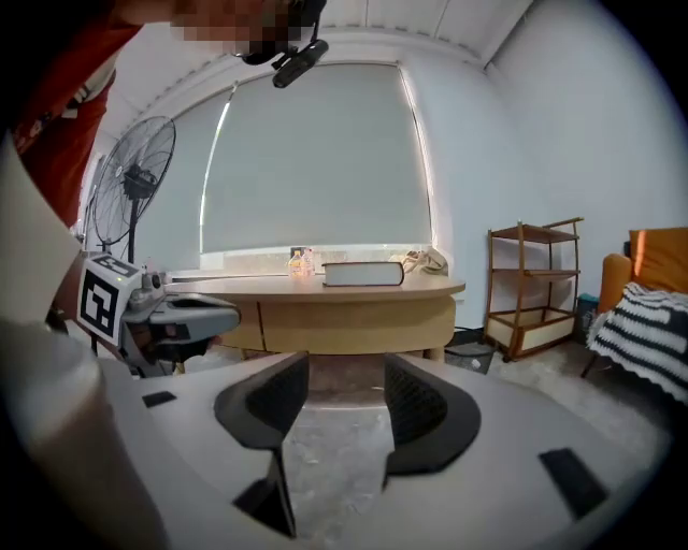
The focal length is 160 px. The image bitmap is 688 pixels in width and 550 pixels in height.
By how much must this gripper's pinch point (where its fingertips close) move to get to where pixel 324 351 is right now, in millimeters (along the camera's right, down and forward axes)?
(-37, 112, 204)

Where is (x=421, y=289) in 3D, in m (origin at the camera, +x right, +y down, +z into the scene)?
(0.136, 0.032, 0.271)

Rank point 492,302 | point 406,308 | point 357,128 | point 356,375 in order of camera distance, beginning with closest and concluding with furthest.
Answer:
point 406,308, point 356,375, point 492,302, point 357,128

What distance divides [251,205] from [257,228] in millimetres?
180

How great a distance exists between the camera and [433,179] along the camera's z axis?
917 millimetres

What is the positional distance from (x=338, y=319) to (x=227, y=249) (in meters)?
1.144

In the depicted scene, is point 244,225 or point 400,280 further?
point 244,225

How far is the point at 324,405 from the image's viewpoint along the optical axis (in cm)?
47.3

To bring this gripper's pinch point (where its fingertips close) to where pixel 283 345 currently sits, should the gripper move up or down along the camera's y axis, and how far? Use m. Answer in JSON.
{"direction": "down", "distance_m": 0.102}

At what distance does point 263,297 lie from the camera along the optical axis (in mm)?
278

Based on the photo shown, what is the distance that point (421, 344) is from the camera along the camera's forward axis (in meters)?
0.305

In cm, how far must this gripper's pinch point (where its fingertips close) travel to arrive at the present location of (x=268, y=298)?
21.8

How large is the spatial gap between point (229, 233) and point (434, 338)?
1328 millimetres

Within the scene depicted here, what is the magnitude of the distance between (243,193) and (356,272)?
3.821ft

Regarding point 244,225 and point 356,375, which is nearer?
point 356,375

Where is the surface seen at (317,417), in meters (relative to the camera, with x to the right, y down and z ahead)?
(-0.092, 0.477, 0.418)

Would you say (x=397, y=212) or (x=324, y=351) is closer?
(x=324, y=351)

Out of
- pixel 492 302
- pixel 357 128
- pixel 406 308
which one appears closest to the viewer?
pixel 406 308

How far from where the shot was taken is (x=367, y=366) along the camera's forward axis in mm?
723

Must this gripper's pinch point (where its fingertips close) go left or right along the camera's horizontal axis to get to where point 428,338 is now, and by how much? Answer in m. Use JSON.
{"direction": "right", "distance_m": 0.180}

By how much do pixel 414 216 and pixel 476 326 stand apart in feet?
2.689

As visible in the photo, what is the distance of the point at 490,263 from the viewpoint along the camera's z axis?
0.784 metres

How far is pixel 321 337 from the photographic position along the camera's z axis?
30.8 cm

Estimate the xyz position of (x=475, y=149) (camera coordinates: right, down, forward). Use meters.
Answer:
(0.886, -0.833, 0.761)

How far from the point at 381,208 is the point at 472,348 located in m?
1.052

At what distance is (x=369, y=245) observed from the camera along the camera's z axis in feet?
3.307

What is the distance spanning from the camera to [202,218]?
39.86 inches
